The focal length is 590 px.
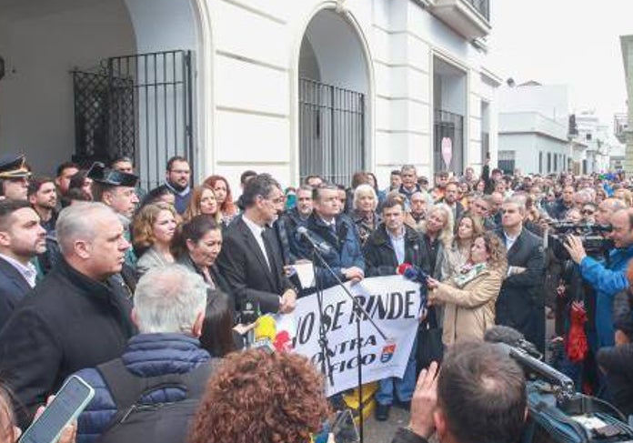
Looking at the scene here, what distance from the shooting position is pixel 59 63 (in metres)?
8.51

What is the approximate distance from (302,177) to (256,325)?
6.35 metres

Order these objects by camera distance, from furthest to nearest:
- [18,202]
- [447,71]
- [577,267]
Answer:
[447,71] > [577,267] > [18,202]

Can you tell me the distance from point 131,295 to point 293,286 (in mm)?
1456

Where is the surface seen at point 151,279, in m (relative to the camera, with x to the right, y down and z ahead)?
(-0.60, 0.21, 2.21)

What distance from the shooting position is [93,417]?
192 centimetres

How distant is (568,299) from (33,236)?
446 cm

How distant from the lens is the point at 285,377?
5.27ft

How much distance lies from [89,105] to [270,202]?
511 cm

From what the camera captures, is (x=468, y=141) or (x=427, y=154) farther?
(x=468, y=141)

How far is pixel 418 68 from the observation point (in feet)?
37.5

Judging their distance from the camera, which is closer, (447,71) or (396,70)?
(396,70)

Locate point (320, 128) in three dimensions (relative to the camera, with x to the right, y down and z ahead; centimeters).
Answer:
(8, -156, 987)

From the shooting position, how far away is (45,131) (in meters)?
8.47

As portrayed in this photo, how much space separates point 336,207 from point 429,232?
3.86ft

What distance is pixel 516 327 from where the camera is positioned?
497cm

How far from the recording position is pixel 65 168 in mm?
5806

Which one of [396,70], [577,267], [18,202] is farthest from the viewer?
[396,70]

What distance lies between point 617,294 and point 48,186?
13.3 feet

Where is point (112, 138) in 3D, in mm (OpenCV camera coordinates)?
(-2613, -1070, 7683)

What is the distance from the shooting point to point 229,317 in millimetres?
2523

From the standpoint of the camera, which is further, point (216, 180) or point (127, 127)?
point (127, 127)

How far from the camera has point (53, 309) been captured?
2.41 m
